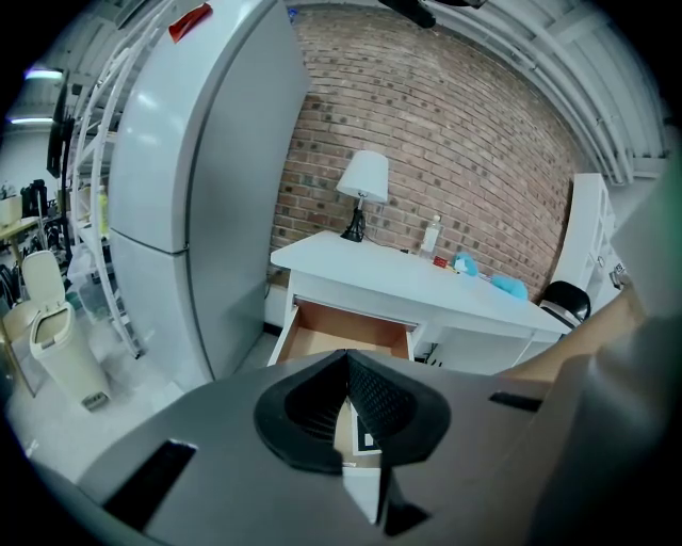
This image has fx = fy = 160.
From the lens, the grey refrigerator at pixel [203, 212] is about thirty-three centimetres away.
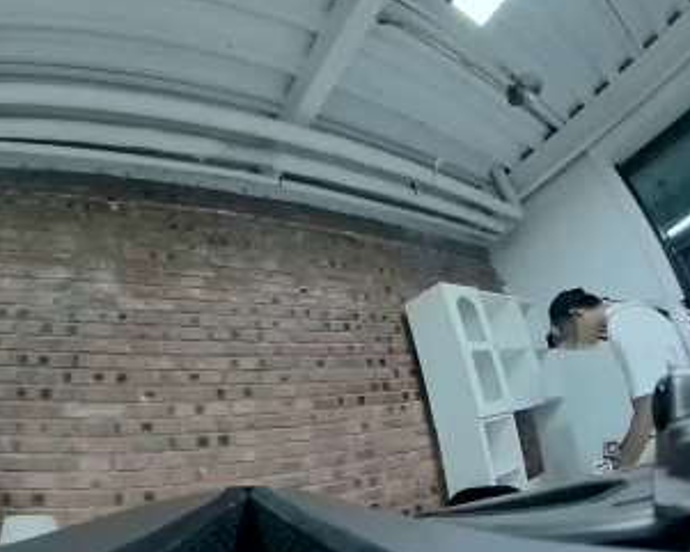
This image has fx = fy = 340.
From the lens, the surface at [306, 243] is about one hundred eighty centimetres away.
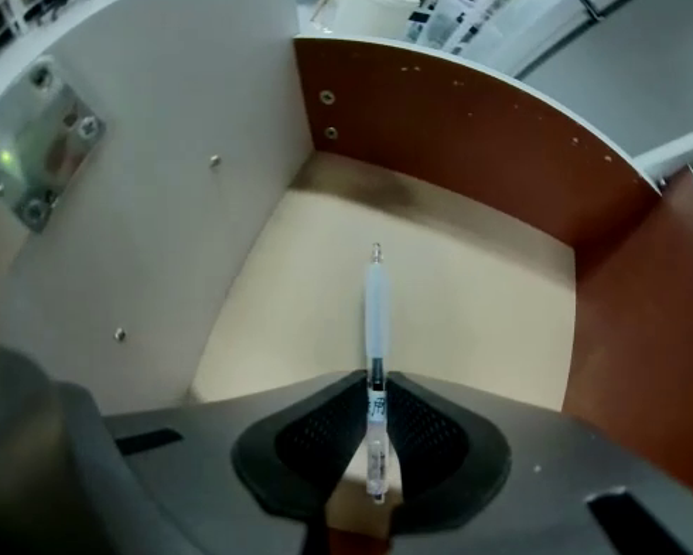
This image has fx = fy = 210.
From the lens, the open wooden drawer at pixel [396, 268] is about fifteen centimetres away.
